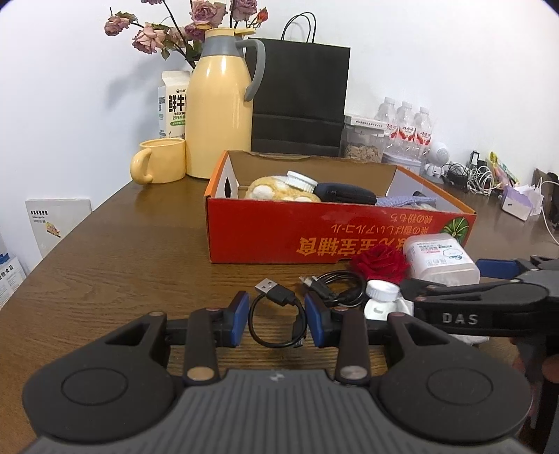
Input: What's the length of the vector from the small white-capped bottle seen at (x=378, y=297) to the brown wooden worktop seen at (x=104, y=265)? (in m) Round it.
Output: 0.27 meters
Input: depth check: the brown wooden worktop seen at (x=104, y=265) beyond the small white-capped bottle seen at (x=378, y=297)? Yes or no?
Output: Yes
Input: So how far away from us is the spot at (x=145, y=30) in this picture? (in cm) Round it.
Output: 36 centimeters
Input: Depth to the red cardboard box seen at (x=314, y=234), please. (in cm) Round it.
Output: 25 centimeters
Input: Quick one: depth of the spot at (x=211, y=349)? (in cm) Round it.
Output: 7 centimeters
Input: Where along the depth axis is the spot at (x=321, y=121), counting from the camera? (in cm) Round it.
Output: 59 centimeters
